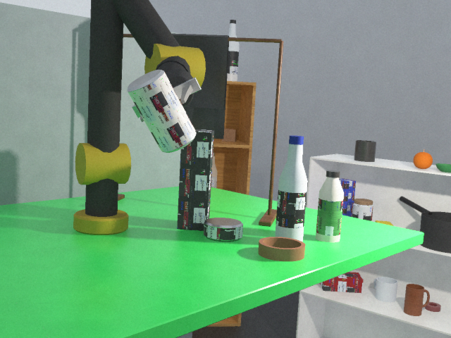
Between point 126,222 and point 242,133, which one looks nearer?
point 126,222

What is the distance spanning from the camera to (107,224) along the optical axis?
1.134 metres

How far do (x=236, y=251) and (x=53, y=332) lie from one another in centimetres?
46.7

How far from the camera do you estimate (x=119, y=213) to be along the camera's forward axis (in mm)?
1199

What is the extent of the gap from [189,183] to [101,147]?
212mm

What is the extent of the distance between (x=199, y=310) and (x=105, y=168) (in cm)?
46.6

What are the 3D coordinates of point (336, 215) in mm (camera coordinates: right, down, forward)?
(243, 103, 1182)

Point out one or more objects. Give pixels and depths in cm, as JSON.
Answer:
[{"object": "can", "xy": [162, 111], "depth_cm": 84.1}]

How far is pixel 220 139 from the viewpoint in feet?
9.053

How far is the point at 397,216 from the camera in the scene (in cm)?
231.3

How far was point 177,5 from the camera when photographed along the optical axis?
5.904 meters

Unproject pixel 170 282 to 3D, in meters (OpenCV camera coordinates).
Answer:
(-0.090, 0.184, 0.874)

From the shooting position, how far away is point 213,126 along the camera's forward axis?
1.395 meters

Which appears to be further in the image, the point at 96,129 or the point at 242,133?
the point at 242,133

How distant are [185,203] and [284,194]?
233 mm

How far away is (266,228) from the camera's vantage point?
4.210 feet

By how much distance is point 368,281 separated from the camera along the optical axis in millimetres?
2409

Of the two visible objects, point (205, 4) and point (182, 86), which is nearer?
point (182, 86)
